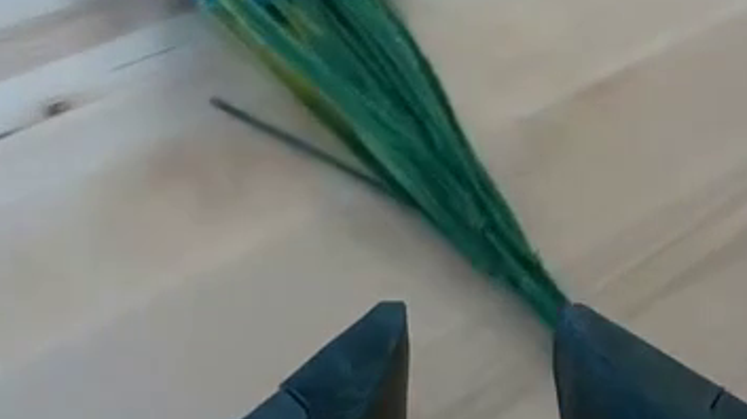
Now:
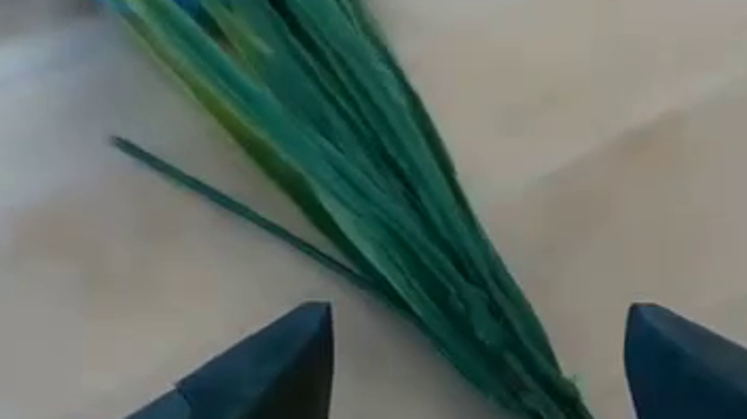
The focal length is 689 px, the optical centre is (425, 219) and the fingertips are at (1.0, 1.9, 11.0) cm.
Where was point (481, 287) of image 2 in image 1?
[471, 191]
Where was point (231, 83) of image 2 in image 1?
[294, 55]
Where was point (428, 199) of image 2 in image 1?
[434, 131]
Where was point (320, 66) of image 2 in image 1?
[356, 40]
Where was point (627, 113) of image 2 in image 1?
[593, 68]
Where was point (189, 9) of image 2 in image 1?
[262, 4]
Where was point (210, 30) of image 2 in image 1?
[278, 19]
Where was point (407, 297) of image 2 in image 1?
[420, 200]
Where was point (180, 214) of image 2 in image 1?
[259, 150]
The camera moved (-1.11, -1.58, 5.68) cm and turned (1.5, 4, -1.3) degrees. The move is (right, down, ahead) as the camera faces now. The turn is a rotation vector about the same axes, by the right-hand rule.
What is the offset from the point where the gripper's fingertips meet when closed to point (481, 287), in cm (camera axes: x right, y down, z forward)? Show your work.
In image 1: (471, 191)
Lens distortion: small
Without the rotation = (471, 191) rotated by (-1.5, -4, 1.3) degrees = (423, 210)
Parallax in y = 210 - 287 = -77 px
Pixels from centre = 210 - 219 = -9 px
Depth = (focal length · move down - pixels from centre · move ahead) / parallax = (689 · (-1.58) - (-9) · 5.68) / (-77) = (-1088.62 - (-51.12)) / (-77) = -1037.5 / (-77) = 13.5 cm
Right of the camera = (x - centre x) · depth / focal length = (481 - 425) · 13.5 / 689 = 1.1 cm
Down from the camera = (y - centre y) · depth / focal length = (287 - 219) · 13.5 / 689 = 1.3 cm
Offset = (right, down, depth) - fingertips = (1.1, 1.3, 13.5) - (1.0, 1.9, 11.0) = (0.1, -0.6, 2.5) cm
Between the fingers? no
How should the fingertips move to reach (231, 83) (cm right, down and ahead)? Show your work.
In image 1: (294, 55)
Lens distortion: small
Without the rotation = (294, 55) rotated by (-1.5, -4, 1.3) degrees = (248, 68)
Parallax in x = 248 - 231 = 17 px
Pixels from centre = 248 - 425 = -177 px
Depth = (focal length · move right - pixels from centre · move ahead) / parallax = (689 · (-1.11) - (-177) · 5.68) / 17 = (-764.79 - (-1005.36)) / 17 = 240.57 / 17 = 14.2 cm
Right of the camera = (x - centre x) · depth / focal length = (231 - 425) · 14.2 / 689 = -4.0 cm
Down from the camera = (y - centre y) · depth / focal length = (83 - 219) · 14.2 / 689 = -2.8 cm
Offset = (right, down, depth) - fingertips = (-4.0, -2.8, 14.2) - (1.0, 1.9, 11.0) = (-5.0, -4.7, 3.2) cm
Between the fingers? no
